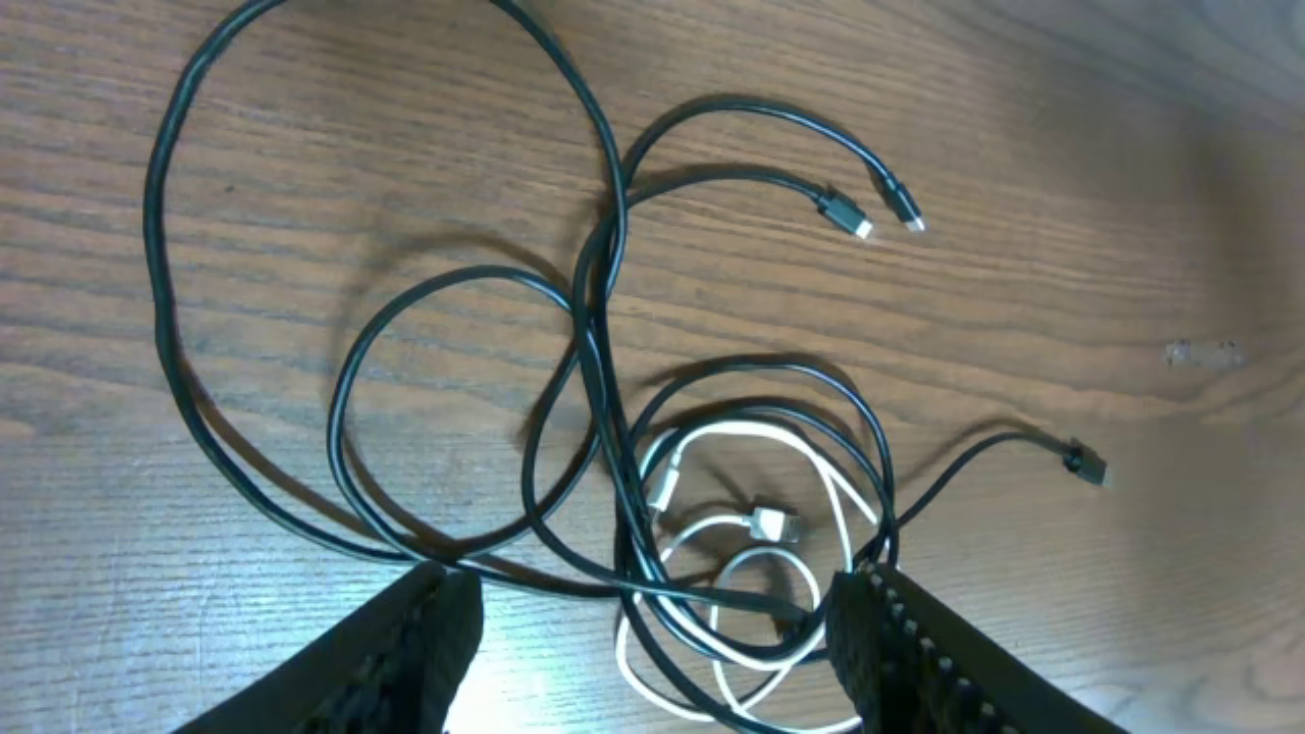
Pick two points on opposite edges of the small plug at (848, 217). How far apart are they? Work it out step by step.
Real size: about 2.9 cm
Edge pixels: (822, 196), (870, 234)
Size in pixels = sqrt((870 - 822)^2 + (234 - 196)^2) = 61 px
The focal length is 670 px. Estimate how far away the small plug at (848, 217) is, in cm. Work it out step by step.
Depth = focal length * real size / size in pixels = 670 * 2.9 / 61 = 31.9 cm
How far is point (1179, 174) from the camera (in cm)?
40.0
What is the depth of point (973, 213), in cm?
33.8
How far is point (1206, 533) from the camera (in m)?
0.45
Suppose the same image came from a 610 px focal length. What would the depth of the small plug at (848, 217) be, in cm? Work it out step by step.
Depth = focal length * real size / size in pixels = 610 * 2.9 / 61 = 29.0 cm
